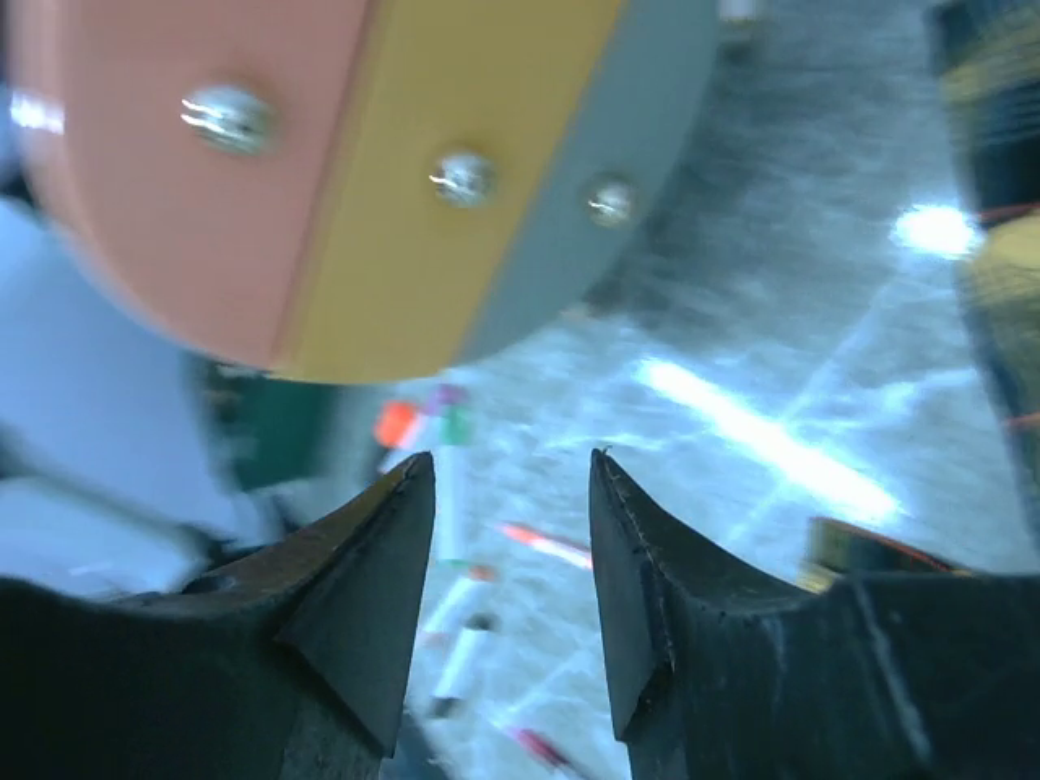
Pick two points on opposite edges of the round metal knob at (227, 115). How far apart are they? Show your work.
Physical size ≈ 1.9 cm
Opposite edges: (224, 152), (231, 84)
Apparent size = √((231 − 224)² + (152 − 84)²) = 68 px
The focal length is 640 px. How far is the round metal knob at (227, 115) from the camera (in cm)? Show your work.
Depth = focal length × physical size ÷ apparent size = 640 × 1.9 ÷ 68 = 17.9 cm
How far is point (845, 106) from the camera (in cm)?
25.2
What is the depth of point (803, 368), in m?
0.271
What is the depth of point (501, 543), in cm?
44.9
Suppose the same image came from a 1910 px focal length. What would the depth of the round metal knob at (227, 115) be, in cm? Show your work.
Depth = focal length × physical size ÷ apparent size = 1910 × 1.9 ÷ 68 = 53.4 cm
